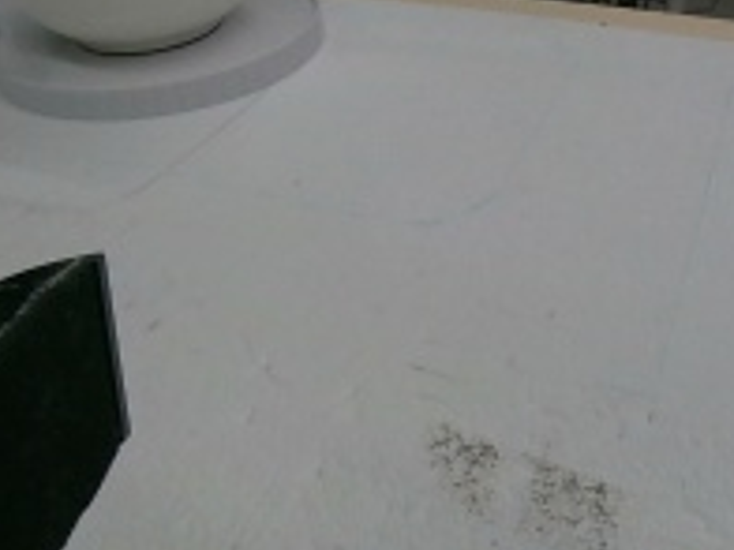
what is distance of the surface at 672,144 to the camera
321 millimeters
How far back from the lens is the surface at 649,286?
255 millimeters
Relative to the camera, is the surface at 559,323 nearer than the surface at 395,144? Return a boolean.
true
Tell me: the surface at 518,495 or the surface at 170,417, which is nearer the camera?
the surface at 518,495
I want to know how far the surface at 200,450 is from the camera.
218 millimeters
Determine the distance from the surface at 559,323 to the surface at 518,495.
65 millimeters
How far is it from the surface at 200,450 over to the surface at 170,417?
16 millimeters
